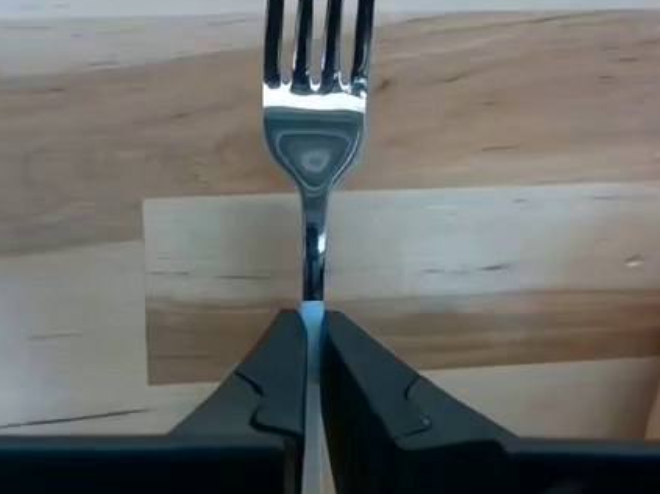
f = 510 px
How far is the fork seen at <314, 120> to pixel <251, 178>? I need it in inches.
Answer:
About 1.0 in.
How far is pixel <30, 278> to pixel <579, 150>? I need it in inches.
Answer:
About 5.6 in.
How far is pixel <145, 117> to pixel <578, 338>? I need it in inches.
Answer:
About 4.8 in.
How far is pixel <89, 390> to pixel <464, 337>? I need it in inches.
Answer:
About 3.7 in.
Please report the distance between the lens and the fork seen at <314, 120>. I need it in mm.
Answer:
About 104 mm.
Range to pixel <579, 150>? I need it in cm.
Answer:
About 13.8 cm.
